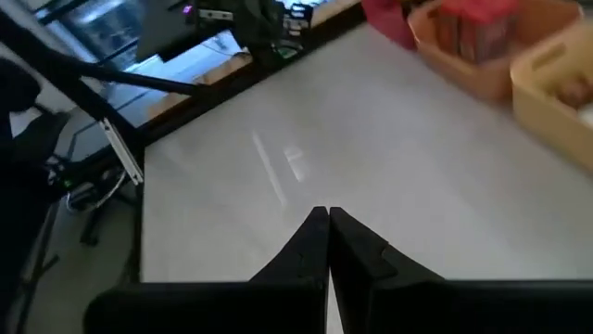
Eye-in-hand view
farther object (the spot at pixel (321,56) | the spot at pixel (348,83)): The spot at pixel (321,56).
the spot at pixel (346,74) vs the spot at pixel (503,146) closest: The spot at pixel (503,146).
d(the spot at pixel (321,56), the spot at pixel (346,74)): 10.9 centimeters.
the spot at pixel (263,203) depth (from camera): 49.2 centimeters.
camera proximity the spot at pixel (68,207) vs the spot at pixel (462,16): The spot at pixel (462,16).
